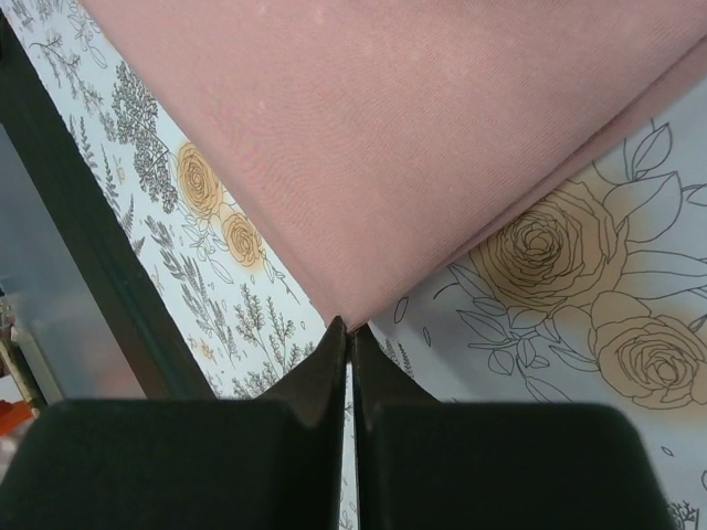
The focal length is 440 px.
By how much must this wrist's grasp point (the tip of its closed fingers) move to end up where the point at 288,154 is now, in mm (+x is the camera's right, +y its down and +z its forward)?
(-21, -60, 2)

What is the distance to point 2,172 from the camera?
18.37 inches

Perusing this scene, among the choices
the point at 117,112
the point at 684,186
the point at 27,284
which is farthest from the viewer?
the point at 27,284

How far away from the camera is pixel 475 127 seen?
113mm

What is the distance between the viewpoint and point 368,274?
145 millimetres

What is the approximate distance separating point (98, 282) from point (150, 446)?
391 millimetres

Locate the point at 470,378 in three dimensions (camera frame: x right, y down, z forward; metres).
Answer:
(0.040, 0.037, 0.149)

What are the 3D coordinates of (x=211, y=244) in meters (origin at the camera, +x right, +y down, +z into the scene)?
(-0.076, -0.014, 0.232)

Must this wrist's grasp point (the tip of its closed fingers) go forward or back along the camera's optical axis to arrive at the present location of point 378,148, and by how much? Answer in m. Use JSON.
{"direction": "back", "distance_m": 0.019}

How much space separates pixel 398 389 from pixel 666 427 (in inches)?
3.21

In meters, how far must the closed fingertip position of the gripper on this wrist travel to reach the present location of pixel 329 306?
0.015

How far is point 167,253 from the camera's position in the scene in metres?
0.269

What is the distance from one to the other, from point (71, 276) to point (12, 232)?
0.177 meters

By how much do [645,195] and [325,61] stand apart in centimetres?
9.6

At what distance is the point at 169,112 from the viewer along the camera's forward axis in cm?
19.0

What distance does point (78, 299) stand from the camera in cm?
42.1

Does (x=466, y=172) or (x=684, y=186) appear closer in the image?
(x=684, y=186)

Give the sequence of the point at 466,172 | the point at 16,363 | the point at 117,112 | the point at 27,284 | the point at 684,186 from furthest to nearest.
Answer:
the point at 16,363
the point at 27,284
the point at 117,112
the point at 466,172
the point at 684,186

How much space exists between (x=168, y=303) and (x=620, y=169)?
0.880ft

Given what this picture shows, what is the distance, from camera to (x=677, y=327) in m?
0.105

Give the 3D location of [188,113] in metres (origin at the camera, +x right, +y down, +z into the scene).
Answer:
(-0.068, -0.065, 0.178)

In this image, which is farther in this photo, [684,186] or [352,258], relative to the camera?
[352,258]

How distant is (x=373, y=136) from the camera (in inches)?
5.14

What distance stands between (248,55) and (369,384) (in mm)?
123

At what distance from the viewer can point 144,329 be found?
33.2 cm

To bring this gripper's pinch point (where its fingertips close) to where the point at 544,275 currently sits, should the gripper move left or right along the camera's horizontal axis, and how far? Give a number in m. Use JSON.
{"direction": "right", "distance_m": 0.055}
